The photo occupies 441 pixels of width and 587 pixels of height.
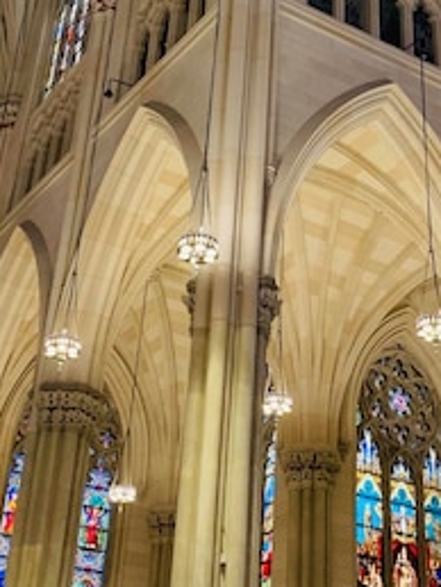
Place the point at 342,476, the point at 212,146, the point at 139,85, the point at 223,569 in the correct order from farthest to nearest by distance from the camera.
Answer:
the point at 342,476
the point at 139,85
the point at 212,146
the point at 223,569

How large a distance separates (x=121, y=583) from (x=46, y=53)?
962 cm

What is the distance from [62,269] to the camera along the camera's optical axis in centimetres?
1539

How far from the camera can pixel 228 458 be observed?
35.5ft

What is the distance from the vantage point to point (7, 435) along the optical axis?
19696 millimetres

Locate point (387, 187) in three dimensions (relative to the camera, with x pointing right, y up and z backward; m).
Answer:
(2.37, 1.49, -15.34)

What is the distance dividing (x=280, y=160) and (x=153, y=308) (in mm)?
7783

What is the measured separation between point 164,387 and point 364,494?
4.12m

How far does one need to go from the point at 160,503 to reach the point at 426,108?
9208 millimetres

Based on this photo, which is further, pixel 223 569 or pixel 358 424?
pixel 358 424

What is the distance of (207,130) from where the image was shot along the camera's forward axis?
501 inches

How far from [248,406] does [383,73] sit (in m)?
5.37

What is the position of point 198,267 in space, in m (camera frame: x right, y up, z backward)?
(-0.22, 0.29, -11.77)

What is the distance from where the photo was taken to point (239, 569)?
10.5m

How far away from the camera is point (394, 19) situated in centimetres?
1538

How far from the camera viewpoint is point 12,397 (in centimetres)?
1983

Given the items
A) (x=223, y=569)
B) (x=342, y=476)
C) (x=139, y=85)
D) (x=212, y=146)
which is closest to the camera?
(x=223, y=569)

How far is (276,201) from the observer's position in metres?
12.3

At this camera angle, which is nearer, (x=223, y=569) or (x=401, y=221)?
(x=223, y=569)

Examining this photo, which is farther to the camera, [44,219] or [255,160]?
[44,219]

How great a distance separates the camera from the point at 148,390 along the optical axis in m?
20.8

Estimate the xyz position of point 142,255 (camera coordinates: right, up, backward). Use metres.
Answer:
(-1.13, 0.56, -16.09)

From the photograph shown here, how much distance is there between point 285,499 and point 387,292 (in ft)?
12.7
